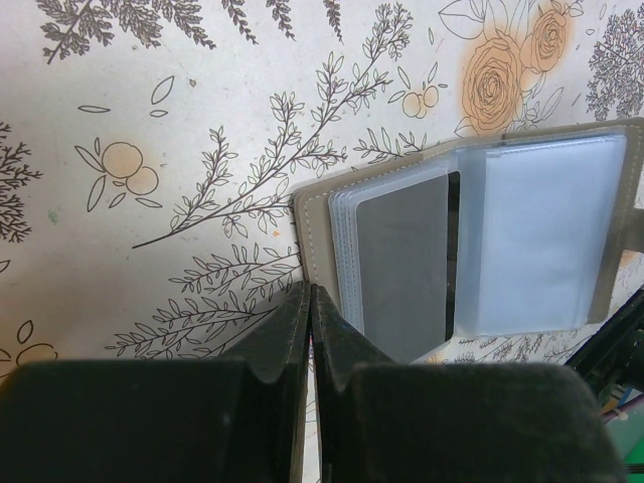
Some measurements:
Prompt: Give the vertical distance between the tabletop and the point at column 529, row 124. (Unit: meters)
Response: 0.000

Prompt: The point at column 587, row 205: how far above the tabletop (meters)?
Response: 0.037

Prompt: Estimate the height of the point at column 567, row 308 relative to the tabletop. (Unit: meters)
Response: 0.037

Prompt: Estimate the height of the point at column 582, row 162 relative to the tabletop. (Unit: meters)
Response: 0.035

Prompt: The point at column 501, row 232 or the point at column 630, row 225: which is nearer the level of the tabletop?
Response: point at column 501, row 232

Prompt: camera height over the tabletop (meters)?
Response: 0.120

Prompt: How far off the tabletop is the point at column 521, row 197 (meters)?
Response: 0.024

